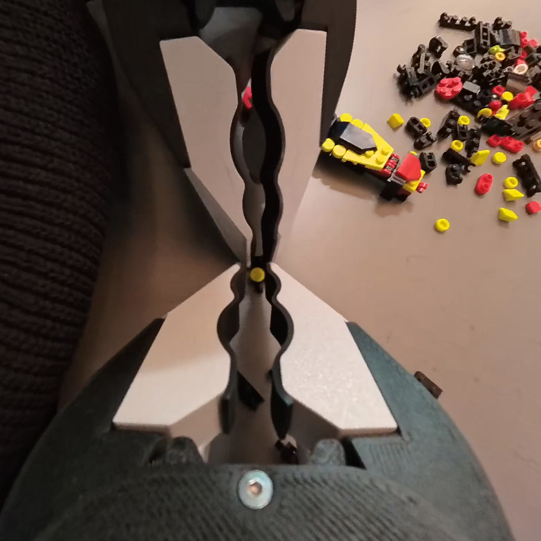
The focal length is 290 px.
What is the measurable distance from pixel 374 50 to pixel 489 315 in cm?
20.8

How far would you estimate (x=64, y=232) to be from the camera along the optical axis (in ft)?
0.368

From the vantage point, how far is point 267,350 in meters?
0.156

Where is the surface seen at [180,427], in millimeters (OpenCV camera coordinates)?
(-20, 35, 61)

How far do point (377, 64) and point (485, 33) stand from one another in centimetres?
9.5

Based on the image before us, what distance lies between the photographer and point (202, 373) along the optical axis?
0.240 feet

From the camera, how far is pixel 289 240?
178 mm

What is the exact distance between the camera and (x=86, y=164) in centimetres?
12.0

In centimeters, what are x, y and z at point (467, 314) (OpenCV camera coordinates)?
(11.8, 2.8, 18.0)

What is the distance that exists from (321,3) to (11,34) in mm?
117

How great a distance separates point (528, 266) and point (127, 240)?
0.252 meters

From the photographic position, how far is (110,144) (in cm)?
13.4

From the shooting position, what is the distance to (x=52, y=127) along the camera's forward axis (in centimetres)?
11.2

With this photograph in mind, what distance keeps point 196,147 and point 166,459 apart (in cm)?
10.6

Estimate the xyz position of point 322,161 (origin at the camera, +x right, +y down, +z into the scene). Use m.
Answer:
(0.033, -0.071, 0.199)

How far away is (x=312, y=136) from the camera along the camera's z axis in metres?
0.135

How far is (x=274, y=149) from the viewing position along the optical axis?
0.135 metres

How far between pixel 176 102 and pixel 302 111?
5.2 cm
